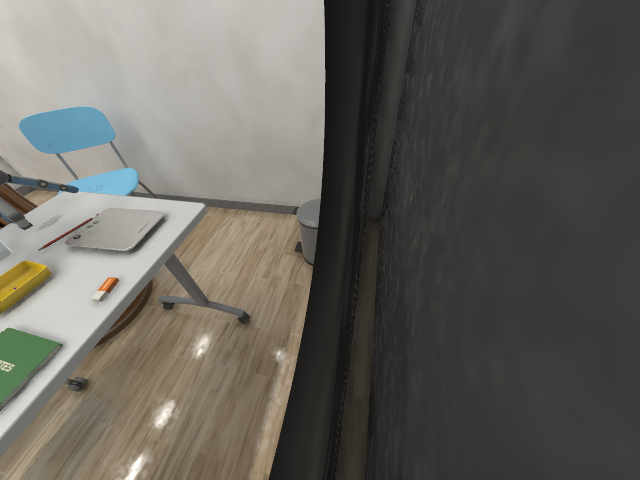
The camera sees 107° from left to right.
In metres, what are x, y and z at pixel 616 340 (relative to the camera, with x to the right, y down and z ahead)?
(0.111, 0.038, 0.089)

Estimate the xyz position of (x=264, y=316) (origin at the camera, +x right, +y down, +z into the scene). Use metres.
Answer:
(-0.307, 0.423, 1.317)

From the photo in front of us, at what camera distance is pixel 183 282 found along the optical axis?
1091 millimetres

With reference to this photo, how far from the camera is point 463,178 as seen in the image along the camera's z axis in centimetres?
25.5

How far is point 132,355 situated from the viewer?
120.6cm

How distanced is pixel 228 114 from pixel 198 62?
0.901 feet

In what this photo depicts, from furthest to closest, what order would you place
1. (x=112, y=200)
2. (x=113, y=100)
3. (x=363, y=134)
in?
(x=113, y=100)
(x=112, y=200)
(x=363, y=134)

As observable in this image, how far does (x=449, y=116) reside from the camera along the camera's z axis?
1.088 feet

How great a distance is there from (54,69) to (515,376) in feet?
8.236

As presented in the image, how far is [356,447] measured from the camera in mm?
915

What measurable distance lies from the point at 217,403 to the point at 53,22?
2.170 metres

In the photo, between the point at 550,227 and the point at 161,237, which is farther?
the point at 161,237

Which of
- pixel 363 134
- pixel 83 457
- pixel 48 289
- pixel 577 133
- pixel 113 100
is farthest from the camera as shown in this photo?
pixel 113 100

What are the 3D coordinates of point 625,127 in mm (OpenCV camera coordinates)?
(121, -45, 94)

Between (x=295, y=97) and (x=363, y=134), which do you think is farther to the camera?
(x=295, y=97)

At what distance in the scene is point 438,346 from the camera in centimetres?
27.2

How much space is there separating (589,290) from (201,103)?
1.800 metres

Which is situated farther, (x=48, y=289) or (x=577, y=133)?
(x=48, y=289)

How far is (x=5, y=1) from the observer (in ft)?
4.193

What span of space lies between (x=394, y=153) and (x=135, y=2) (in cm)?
146.4

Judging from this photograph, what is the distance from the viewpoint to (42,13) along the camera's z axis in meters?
1.282

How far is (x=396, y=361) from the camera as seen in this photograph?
1.681 feet

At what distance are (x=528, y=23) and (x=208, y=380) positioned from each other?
140.5cm
